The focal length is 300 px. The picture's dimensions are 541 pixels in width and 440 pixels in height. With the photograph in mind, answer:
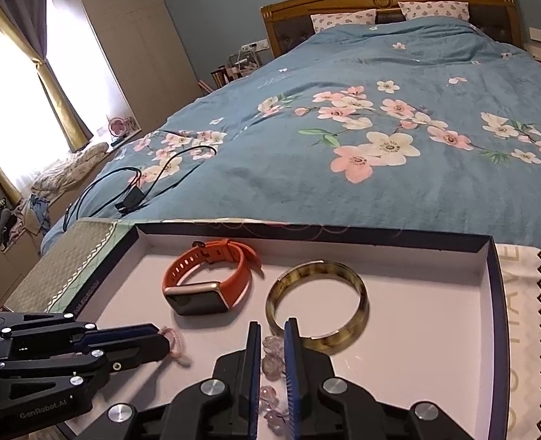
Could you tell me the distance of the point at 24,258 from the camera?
4.902 feet

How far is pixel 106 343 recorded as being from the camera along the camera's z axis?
145 mm

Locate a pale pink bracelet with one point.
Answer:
(178,349)

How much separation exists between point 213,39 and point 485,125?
2.501 meters

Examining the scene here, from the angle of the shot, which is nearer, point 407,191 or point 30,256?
point 407,191

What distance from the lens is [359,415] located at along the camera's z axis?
0.197 feet

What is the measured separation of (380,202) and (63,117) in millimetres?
2563

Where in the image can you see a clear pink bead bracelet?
(273,368)

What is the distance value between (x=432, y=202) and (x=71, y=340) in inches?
15.01

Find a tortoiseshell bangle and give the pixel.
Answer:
(316, 305)

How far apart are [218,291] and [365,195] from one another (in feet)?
0.821

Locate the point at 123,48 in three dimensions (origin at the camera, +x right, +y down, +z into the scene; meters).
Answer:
(-1.191, -1.463, 1.961)

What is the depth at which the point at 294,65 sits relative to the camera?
4.411ft

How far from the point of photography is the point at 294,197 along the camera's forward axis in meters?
0.411

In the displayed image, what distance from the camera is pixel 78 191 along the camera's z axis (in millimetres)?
1831

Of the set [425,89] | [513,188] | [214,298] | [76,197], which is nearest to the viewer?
[214,298]

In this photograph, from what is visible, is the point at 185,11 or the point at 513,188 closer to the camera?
the point at 513,188

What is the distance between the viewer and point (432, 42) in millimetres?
1149

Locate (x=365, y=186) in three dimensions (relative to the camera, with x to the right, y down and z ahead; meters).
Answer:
(0.122, -0.046, 0.371)

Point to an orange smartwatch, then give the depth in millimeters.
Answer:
(210, 283), 184 millimeters

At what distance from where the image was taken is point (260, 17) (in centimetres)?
200.1
